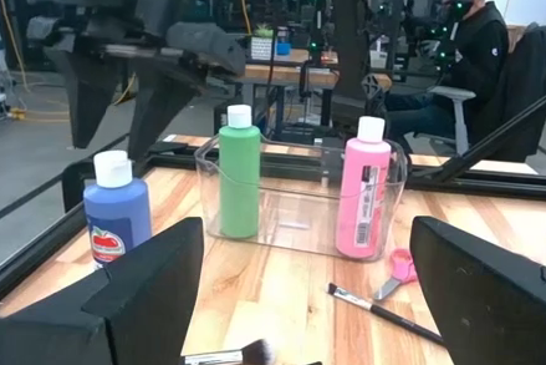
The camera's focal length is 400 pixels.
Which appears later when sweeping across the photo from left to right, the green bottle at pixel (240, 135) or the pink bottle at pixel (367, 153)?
The pink bottle
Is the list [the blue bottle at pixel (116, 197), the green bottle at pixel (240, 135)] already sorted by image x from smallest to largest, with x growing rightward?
Yes
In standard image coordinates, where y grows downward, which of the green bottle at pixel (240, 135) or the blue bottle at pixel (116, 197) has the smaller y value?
The green bottle
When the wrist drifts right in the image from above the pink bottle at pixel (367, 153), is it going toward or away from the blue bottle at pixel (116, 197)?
Away from
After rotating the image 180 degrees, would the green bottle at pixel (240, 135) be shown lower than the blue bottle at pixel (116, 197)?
Yes
